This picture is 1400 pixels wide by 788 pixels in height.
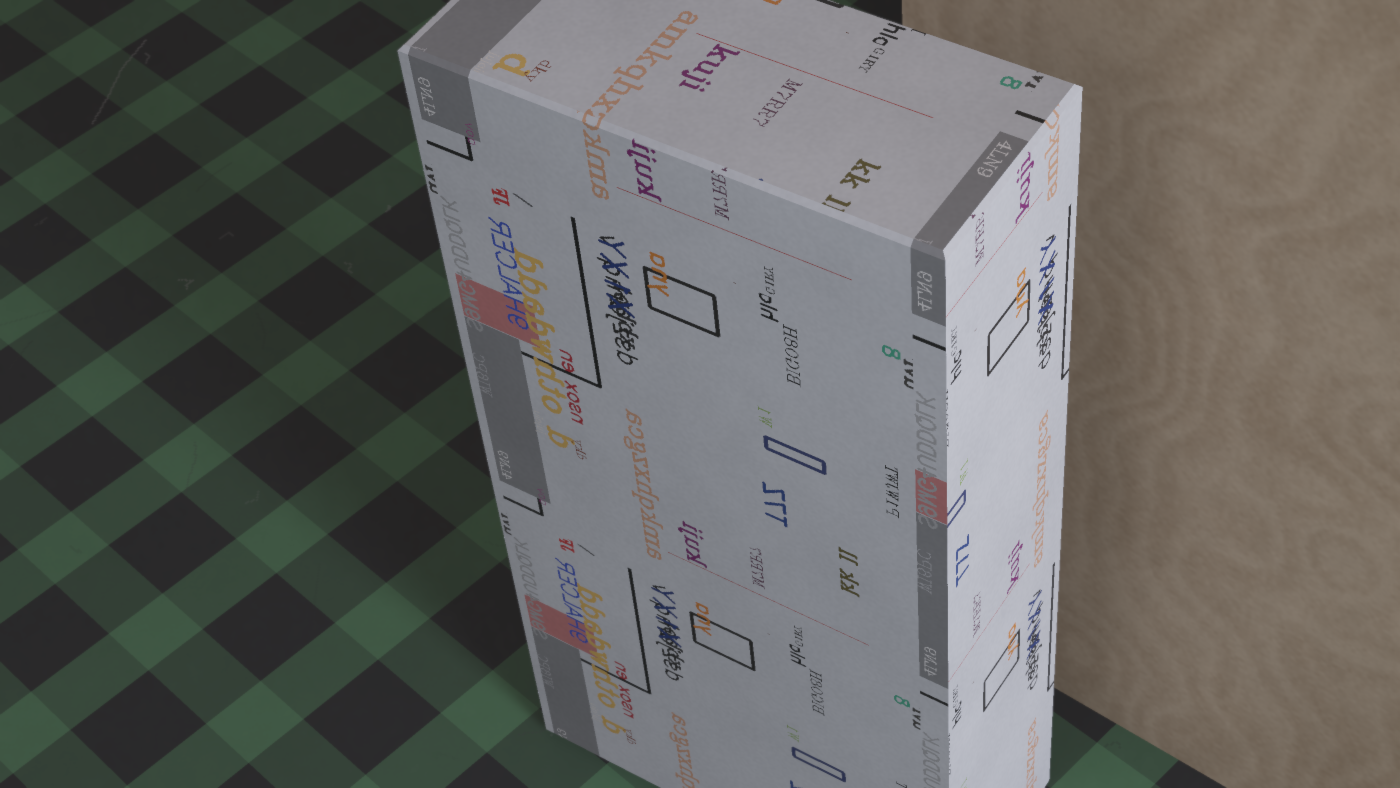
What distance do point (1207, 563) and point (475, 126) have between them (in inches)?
5.70

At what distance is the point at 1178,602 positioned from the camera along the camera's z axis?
1.358 feet

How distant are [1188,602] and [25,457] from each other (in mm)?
248

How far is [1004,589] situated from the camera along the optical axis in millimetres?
376

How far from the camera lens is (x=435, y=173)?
353 mm

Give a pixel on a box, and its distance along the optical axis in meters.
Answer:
[765, 377], 0.341 meters

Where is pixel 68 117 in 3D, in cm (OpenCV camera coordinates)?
(-15.2, -6.6, 59.0)

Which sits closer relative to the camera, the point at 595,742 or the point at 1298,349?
the point at 1298,349

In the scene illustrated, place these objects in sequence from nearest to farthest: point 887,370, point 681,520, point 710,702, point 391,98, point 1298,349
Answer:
1. point 887,370
2. point 1298,349
3. point 681,520
4. point 710,702
5. point 391,98

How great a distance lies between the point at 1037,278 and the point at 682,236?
4.9 cm

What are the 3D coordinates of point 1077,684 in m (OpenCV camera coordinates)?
(0.069, 0.053, 0.452)

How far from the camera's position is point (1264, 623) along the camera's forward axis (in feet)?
1.318

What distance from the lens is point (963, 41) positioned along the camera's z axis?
360 mm

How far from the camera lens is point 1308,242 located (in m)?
0.339

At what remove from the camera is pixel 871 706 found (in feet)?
1.267

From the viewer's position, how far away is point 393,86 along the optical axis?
58.9 centimetres

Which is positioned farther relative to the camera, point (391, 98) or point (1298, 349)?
point (391, 98)

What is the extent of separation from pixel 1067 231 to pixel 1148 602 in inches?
4.06
